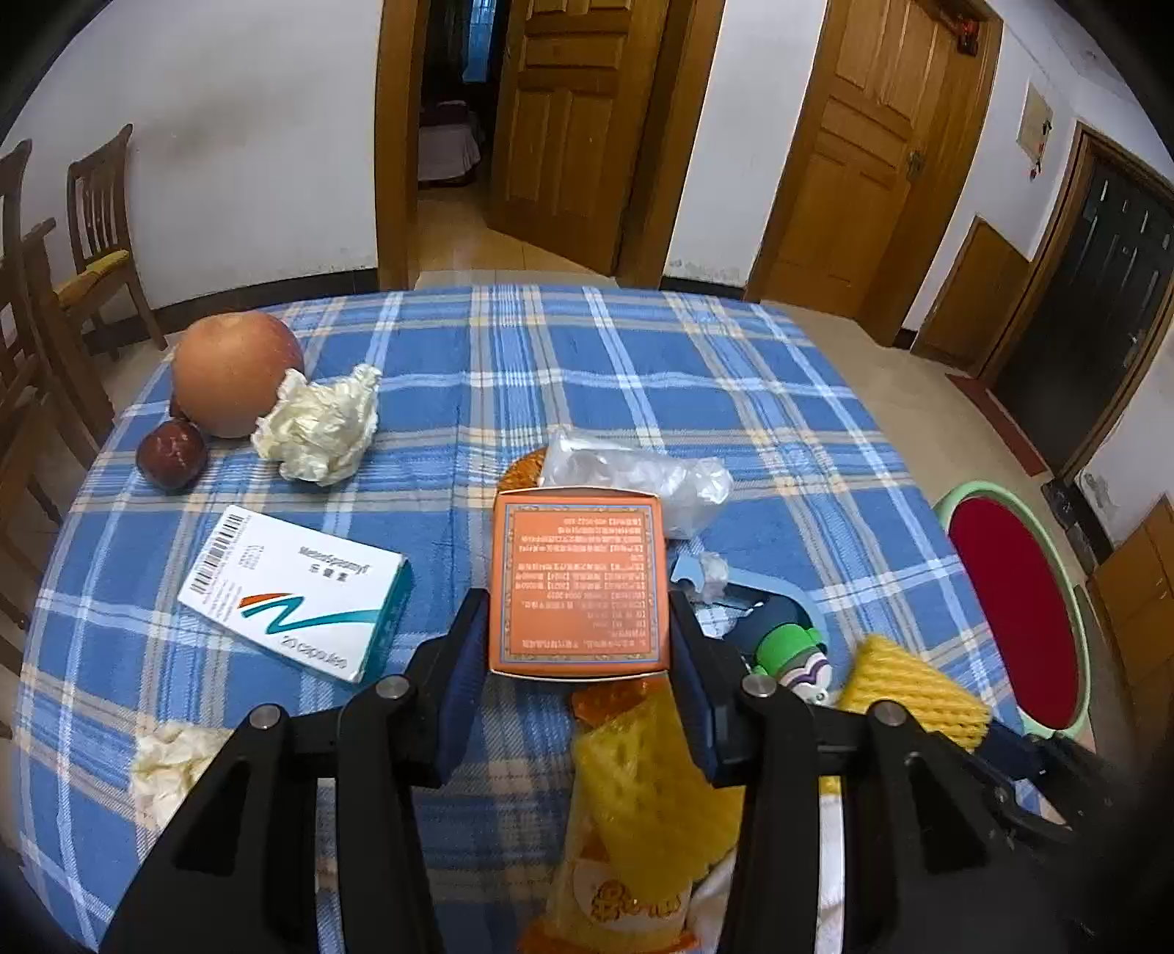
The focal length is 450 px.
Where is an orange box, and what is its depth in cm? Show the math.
Pixel: (578, 584)
Edge pixels: (578, 488), (578, 679)
Apparent size = 679 - 488 = 191 px
Real size: about 4.8 cm
Depth = focal length * real size / apparent size = 450 * 4.8 / 191 = 11.3 cm
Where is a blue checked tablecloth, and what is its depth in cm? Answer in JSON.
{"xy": [514, 368], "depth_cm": 25.5}
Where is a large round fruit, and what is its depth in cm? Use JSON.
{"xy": [235, 375], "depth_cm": 16.2}
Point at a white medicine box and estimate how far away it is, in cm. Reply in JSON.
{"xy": [294, 591], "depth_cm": 13.0}
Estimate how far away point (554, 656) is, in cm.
9.9
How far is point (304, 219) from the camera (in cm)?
106.7
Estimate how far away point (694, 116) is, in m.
1.016
